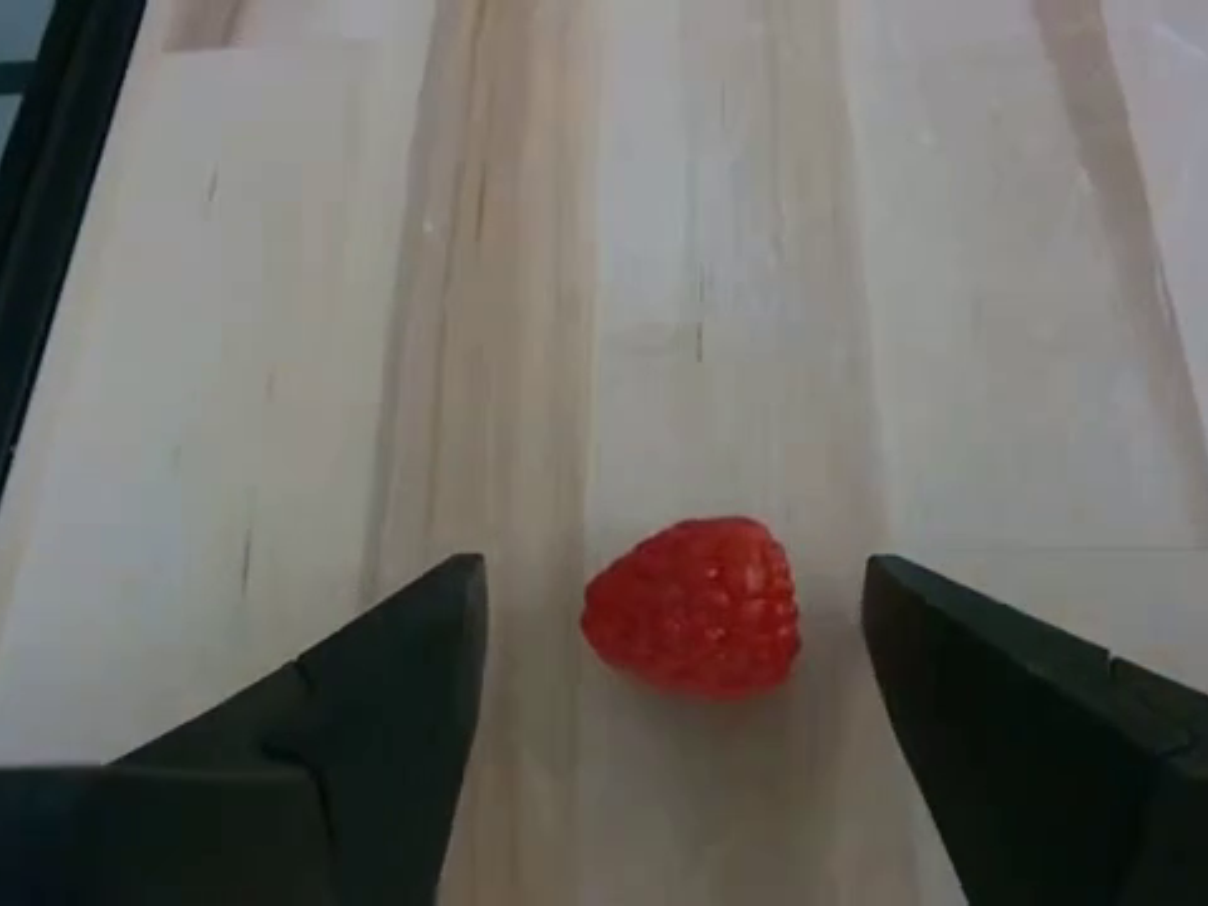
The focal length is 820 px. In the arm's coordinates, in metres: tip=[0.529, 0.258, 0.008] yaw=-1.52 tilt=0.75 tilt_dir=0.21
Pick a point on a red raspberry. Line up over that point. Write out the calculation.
Red raspberry: at (688, 620)
Where the gripper would land: (699, 590)
Gap right in the picture ≈ -0.001 m
Gap up in the picture ≈ -0.005 m
Picture right, in the arm's axes = (cos(yaw), sin(yaw)) = (cos(-1.52), sin(-1.52)) = (0.051, -0.999)
Picture up, in the arm's axes = (-sin(yaw), cos(yaw)) = (0.999, 0.051)
Move = gap right · picture right + gap up · picture up = -0.001 · (0.051, -0.999) + (-0.005) · (0.999, 0.051) = (-0.005, 0.001) m
New position = tip + move = (0.529, 0.258) + (-0.005, 0.001) = (0.524, 0.259) m
Distance to move = √((-0.005)² + 0.001²) = 0.005 m
Lined up before moving (within 0.02 m)? 0.005 < 0.02, so yes
